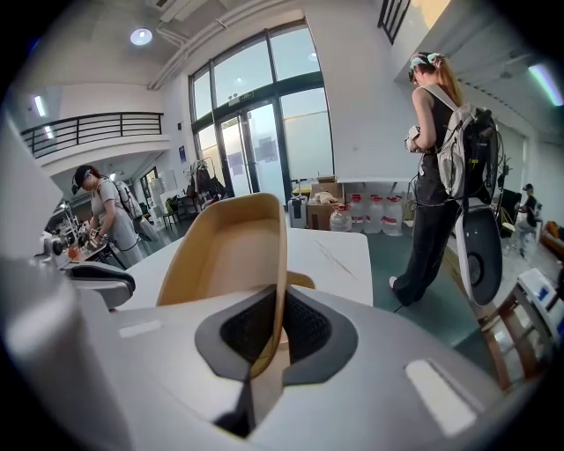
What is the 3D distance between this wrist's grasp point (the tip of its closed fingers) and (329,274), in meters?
0.17

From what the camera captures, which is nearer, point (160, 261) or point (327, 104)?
point (160, 261)

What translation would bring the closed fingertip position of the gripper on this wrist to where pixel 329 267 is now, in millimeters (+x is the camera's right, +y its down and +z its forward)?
(104, 42, 152)

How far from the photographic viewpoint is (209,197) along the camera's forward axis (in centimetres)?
341.6

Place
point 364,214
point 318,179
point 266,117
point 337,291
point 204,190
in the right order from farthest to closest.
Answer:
point 204,190 > point 266,117 > point 318,179 > point 364,214 > point 337,291

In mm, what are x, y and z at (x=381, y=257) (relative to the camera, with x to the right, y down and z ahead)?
(1103, 407, 1259)

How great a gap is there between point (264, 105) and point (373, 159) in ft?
7.95

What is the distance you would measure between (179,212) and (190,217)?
0.40 m

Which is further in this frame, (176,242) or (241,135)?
(241,135)

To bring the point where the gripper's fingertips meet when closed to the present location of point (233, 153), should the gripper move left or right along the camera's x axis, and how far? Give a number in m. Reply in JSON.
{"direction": "left", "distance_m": 1.209}

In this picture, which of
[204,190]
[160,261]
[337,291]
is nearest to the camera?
[337,291]

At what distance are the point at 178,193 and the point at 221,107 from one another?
2870 mm

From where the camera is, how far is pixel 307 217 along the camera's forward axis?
1823 millimetres

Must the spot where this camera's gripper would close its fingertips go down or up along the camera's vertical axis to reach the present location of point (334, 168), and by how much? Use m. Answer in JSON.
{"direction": "up", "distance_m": 0.994}

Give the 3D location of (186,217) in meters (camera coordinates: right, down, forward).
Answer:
(-3.090, -0.129, 3.796)

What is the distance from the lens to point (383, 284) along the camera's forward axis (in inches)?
37.52

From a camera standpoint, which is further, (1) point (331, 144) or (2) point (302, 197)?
(1) point (331, 144)

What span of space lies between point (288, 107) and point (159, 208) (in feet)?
16.43

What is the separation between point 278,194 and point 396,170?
2.37m

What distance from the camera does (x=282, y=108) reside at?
7.467ft

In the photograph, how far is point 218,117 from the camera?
267.0 centimetres

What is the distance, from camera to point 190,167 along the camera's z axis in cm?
314.2

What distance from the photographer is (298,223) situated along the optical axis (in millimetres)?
1842

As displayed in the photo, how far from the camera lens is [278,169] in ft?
9.26

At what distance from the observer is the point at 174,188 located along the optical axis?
3.82 m

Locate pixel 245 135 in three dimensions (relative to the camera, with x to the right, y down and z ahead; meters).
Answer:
(-0.839, -1.985, 2.719)

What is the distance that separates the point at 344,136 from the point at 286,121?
1.22 m
